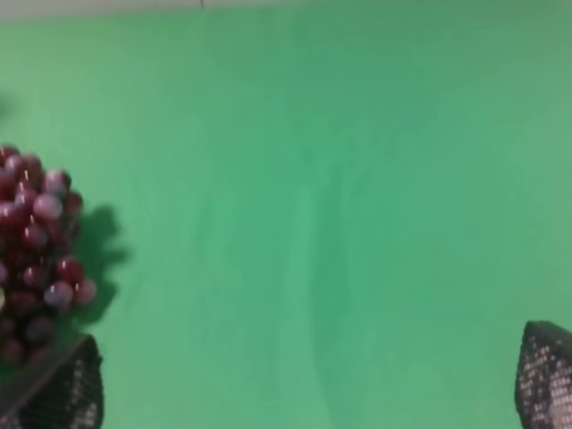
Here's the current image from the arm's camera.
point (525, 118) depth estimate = 47.6cm
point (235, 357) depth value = 35.6cm
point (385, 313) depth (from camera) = 36.9cm
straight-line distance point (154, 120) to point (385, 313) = 28.0cm
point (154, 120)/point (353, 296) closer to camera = point (353, 296)
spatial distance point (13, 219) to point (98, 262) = 7.0cm
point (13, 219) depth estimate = 36.0cm
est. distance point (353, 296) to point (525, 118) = 23.7cm
